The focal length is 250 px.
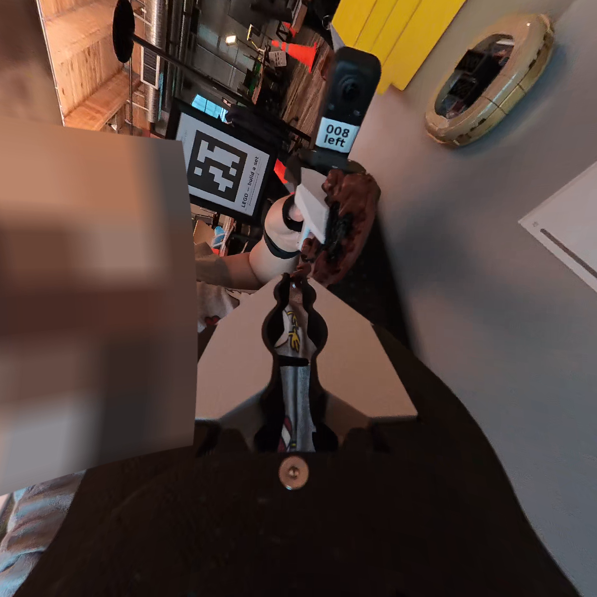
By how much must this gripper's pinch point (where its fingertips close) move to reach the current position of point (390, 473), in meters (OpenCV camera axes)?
(0.020, 0.048, -0.103)

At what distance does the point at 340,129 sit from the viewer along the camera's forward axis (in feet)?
0.844

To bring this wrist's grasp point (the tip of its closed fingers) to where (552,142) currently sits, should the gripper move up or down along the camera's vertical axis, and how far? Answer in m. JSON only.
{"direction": "up", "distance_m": 0.101}

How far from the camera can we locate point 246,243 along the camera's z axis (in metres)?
2.889

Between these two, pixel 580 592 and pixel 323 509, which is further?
pixel 580 592

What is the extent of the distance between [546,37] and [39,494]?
644mm

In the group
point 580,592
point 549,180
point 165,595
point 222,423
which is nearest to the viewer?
point 165,595

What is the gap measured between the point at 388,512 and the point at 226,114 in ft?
12.179

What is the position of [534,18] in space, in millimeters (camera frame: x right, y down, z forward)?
(182, -216, 193)

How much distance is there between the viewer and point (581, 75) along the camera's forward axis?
0.179 m

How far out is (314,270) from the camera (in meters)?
0.170

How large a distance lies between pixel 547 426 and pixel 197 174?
0.870m

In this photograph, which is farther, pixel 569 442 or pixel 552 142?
pixel 552 142

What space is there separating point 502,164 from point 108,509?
30.9cm

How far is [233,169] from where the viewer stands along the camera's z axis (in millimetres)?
777

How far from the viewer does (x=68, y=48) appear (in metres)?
3.297

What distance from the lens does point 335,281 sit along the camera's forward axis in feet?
0.557

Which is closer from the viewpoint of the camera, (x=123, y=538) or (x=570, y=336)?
(x=123, y=538)

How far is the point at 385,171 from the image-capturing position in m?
0.364

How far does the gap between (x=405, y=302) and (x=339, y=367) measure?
218 millimetres

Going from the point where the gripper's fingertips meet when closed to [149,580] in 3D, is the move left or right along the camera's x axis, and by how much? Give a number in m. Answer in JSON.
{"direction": "left", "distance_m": 0.021}

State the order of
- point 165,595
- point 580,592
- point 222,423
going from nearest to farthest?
point 165,595 → point 222,423 → point 580,592

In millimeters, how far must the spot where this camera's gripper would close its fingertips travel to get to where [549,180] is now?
197

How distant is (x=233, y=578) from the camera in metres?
0.038

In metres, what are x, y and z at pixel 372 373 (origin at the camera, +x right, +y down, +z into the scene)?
(0.022, 0.023, 0.076)

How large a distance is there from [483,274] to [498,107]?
14.2 cm

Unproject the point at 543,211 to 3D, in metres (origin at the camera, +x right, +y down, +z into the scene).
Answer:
(0.174, -0.062, 0.178)
